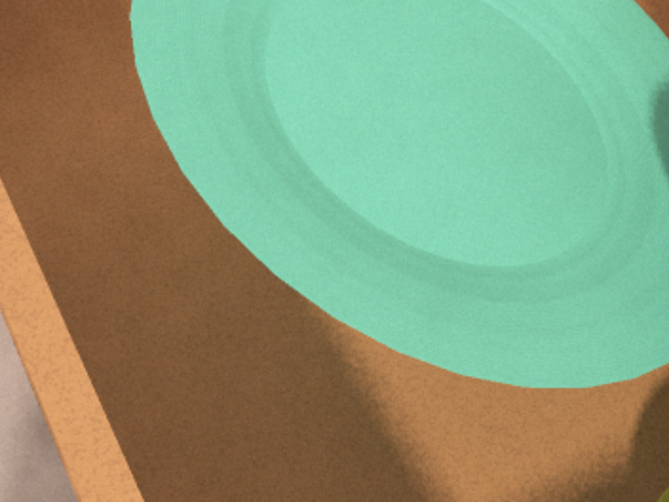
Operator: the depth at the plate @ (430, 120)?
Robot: 0.445 meters
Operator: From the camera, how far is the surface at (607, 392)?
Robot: 0.495 meters
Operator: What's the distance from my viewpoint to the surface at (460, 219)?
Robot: 0.422 meters
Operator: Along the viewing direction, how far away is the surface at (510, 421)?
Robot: 0.487 meters
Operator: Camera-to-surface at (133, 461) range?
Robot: 0.475 meters
